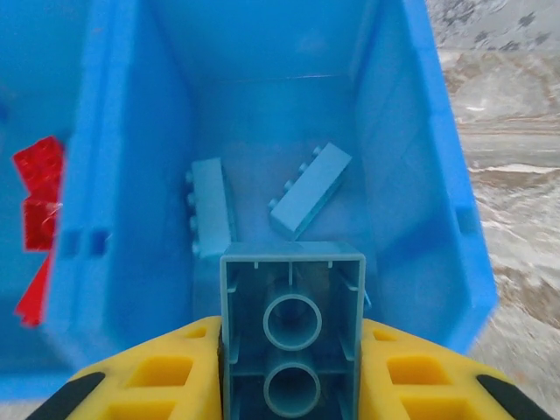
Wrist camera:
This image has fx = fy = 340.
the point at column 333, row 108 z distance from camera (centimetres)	27.1
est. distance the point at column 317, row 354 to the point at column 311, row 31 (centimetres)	22.1
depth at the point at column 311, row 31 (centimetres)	23.6
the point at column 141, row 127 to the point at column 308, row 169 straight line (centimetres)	10.4
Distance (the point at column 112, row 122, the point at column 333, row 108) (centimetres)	17.4
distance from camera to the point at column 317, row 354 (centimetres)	8.3
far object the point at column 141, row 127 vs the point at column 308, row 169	point at column 308, row 169
